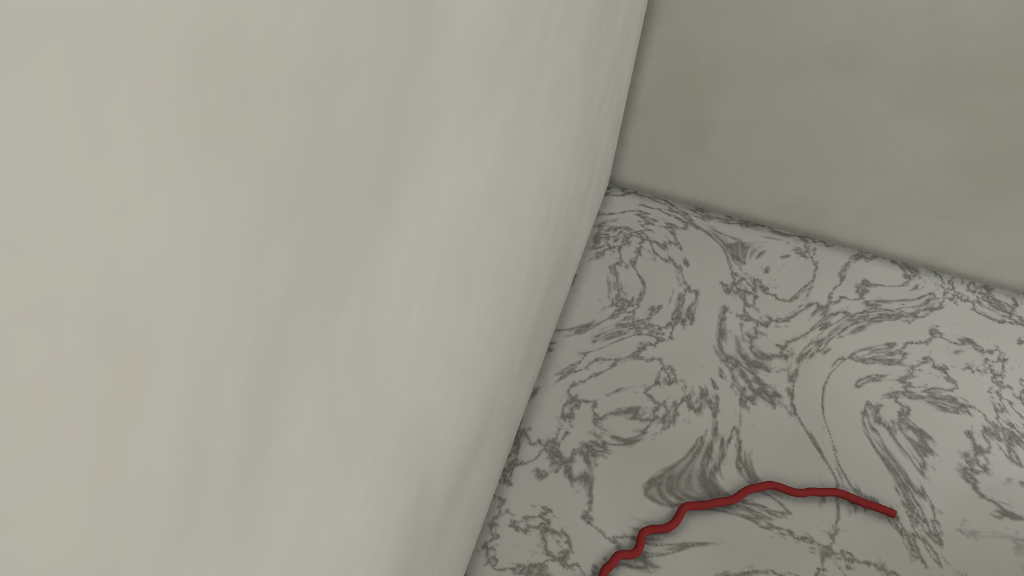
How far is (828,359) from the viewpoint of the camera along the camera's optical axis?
1.714m

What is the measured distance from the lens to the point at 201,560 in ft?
1.046

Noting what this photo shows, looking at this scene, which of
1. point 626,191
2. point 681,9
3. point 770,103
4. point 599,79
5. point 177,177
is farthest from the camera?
point 626,191

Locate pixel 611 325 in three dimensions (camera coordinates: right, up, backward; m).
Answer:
(0.245, -0.093, -1.744)

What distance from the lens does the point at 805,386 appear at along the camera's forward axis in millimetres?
1664

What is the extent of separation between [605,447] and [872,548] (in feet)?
1.867

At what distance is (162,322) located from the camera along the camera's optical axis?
24.2 centimetres

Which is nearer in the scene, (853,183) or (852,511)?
(852,511)

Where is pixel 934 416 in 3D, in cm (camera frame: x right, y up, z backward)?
(97.5, -29.7, -163.2)

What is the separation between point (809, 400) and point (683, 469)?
0.367 metres

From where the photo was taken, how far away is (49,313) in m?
0.193

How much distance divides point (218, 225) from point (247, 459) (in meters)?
0.130

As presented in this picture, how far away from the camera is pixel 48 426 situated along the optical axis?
0.205m

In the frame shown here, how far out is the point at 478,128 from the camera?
554 mm

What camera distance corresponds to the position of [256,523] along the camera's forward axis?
0.365 m

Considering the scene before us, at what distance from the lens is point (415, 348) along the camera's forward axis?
0.562 metres

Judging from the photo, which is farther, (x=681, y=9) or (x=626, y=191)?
(x=626, y=191)

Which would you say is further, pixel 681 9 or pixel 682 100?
pixel 682 100

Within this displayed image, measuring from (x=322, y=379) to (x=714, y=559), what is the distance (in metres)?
1.235

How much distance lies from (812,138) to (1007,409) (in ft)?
2.557

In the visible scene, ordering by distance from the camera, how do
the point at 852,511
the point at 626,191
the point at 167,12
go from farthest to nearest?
the point at 626,191 > the point at 852,511 > the point at 167,12

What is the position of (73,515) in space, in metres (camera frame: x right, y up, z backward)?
(-0.141, -0.073, -0.227)

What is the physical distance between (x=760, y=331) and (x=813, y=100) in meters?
0.563
